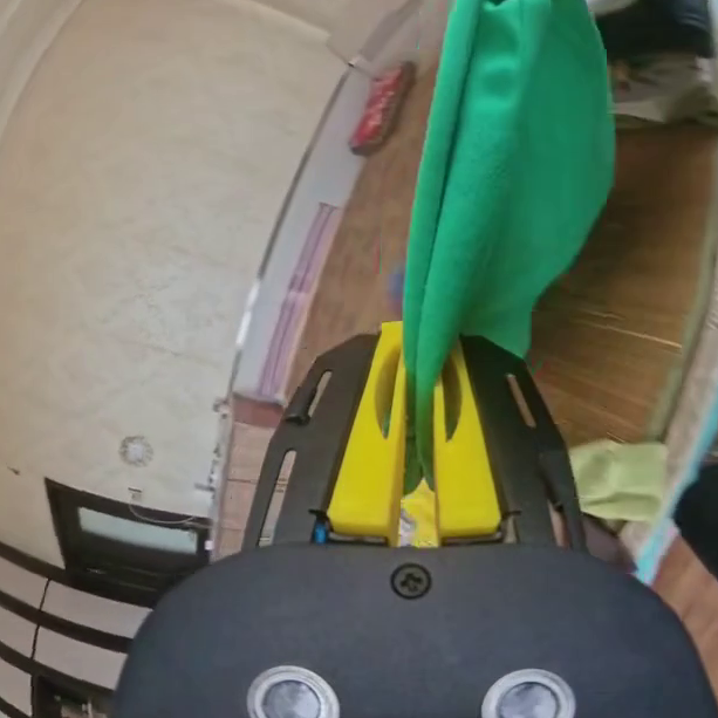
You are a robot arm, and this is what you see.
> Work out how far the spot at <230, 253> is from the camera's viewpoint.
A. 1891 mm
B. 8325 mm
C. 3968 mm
A
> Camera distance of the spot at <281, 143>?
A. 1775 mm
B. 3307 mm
A
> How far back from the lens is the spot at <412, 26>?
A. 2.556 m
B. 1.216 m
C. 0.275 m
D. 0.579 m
B
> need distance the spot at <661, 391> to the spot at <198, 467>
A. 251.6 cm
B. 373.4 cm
A
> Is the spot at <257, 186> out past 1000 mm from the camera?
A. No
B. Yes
B
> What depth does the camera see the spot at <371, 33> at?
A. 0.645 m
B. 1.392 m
B
